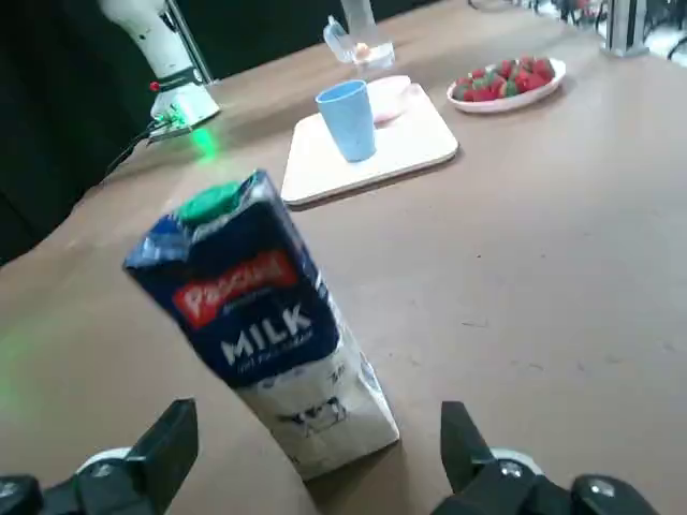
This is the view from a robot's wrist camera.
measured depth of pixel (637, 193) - 39.8 cm.
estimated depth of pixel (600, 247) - 35.9 cm.
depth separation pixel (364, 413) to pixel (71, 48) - 83.8 cm.
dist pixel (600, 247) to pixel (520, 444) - 19.9 cm.
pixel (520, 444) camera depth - 25.4 cm.
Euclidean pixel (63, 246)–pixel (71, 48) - 64.3 cm.
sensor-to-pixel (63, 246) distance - 78.1 cm.
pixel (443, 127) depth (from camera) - 62.7 cm.
